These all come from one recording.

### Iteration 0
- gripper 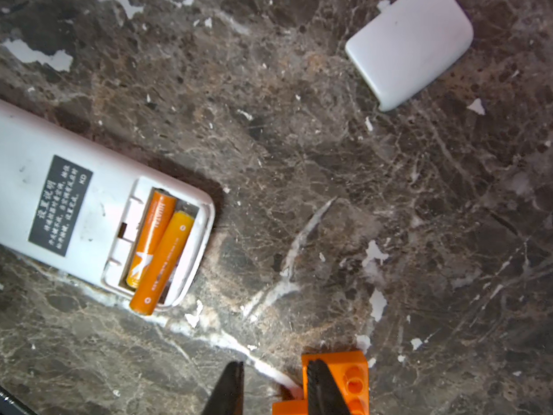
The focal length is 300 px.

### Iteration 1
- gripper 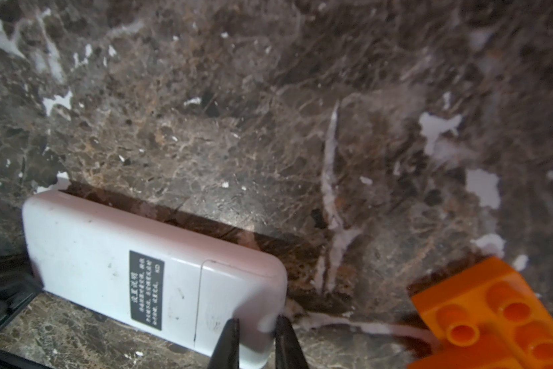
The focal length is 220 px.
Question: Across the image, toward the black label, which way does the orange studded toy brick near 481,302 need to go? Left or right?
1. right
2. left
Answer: 2.

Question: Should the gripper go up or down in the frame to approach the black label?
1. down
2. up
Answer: 2.

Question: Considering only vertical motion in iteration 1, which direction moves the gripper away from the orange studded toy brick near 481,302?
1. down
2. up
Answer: 1.

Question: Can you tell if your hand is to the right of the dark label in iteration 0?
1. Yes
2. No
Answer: 1.

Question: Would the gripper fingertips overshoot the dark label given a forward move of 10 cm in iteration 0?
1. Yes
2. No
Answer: 1.

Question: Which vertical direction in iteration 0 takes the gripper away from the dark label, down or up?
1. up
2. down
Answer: 2.

